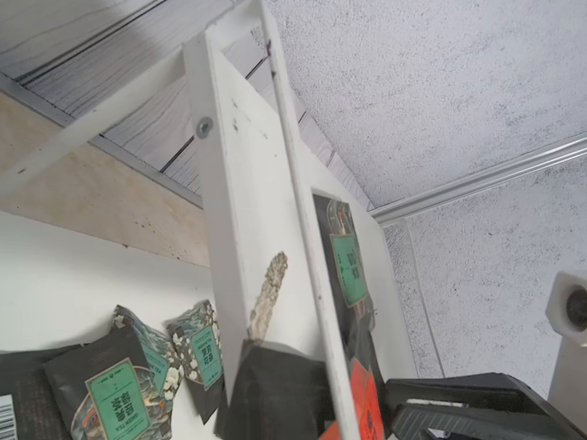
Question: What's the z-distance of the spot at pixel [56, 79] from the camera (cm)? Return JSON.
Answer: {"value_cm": 45.0}

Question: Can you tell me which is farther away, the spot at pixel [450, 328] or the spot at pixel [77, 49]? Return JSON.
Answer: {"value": "spot at pixel [450, 328]"}

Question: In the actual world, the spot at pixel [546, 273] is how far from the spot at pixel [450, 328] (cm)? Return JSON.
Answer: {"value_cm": 19.6}

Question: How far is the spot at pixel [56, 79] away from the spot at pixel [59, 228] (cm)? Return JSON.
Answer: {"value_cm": 27.9}

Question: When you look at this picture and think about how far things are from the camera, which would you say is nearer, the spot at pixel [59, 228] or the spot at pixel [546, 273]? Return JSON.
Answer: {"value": "spot at pixel [59, 228]"}

